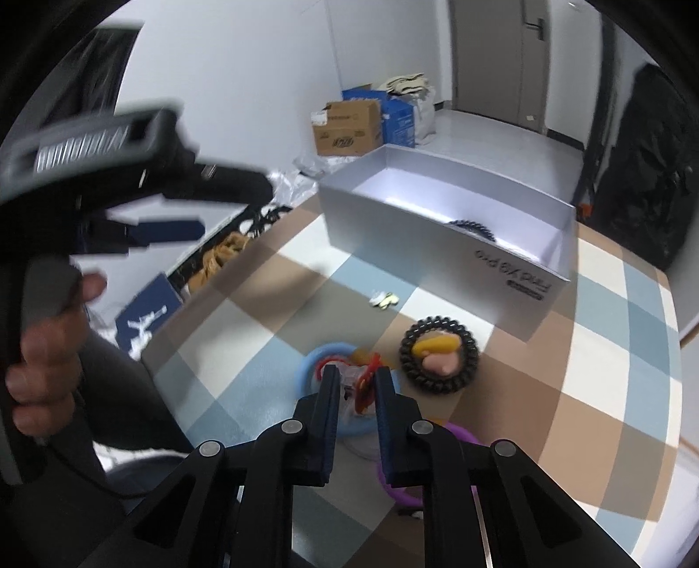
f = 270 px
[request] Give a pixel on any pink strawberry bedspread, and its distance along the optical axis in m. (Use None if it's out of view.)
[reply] None
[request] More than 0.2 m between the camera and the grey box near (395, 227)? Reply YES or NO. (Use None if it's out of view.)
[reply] NO
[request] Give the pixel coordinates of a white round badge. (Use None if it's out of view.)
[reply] None
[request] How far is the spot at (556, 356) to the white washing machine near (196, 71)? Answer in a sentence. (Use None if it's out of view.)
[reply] None
